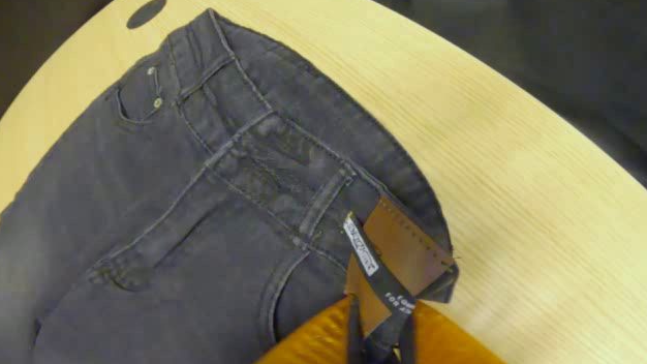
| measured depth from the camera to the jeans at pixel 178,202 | 18.9 centimetres |
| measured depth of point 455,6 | 65.5 centimetres |
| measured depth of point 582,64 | 59.2 centimetres |
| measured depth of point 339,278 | 15.7 centimetres |
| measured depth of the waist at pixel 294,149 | 18.4 centimetres |
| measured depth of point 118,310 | 17.2 centimetres |
